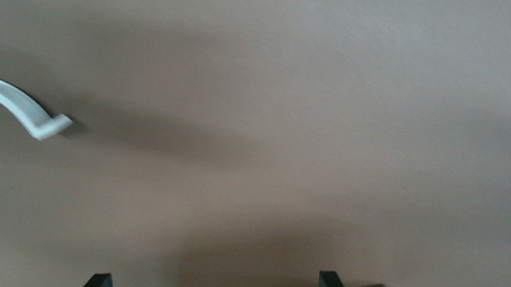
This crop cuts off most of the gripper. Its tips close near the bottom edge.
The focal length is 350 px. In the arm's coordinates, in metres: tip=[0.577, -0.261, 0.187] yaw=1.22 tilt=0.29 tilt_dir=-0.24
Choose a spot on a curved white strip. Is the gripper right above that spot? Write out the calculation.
Curved white strip: pixel (13, 102)
Going straight down, the gripper lands at: (222, 140)
Gap right in the image ≈ -0.181 m
Gap up in the image ≈ 0.048 m
Image right, in the arm's axes = (cos(yaw), sin(yaw)) = (cos(1.22), sin(1.22)) = (0.344, 0.939)
Image up, in the arm's axes = (-sin(yaw), cos(yaw)) = (-0.939, 0.344)
Move = gap right × image right + gap up × image up = -0.181 × (0.344, 0.939) + 0.048 × (-0.939, 0.344) = (-0.107, -0.153) m
Goal = tip + move = (0.577, -0.261) + (-0.107, -0.153) = (0.470, -0.414) m
Length of the move = √((-0.107)² + (-0.153)²) = 0.187 m
Lined up (within 0.02 m)? 0.187 ≥ 0.02, so no
